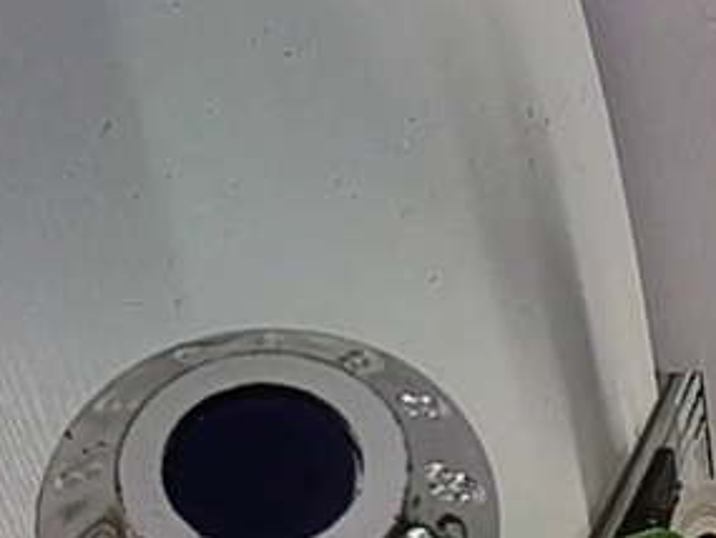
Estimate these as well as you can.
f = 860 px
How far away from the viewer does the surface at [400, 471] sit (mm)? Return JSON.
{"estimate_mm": 69}
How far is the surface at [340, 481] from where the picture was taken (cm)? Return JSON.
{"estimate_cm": 6.8}
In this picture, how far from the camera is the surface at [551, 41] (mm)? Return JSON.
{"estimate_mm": 579}
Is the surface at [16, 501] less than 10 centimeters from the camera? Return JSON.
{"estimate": false}
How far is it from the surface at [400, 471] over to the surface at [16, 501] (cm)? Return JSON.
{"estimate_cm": 19.4}
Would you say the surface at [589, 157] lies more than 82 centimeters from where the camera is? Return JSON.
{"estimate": false}
